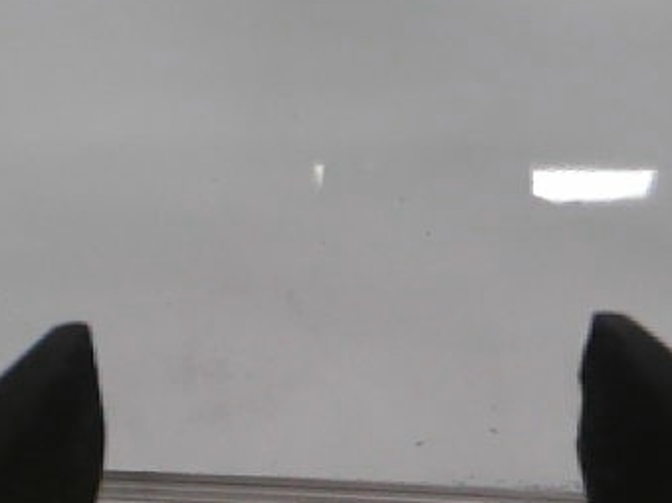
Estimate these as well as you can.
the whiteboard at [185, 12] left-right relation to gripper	Left.
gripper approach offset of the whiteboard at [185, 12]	19 cm.
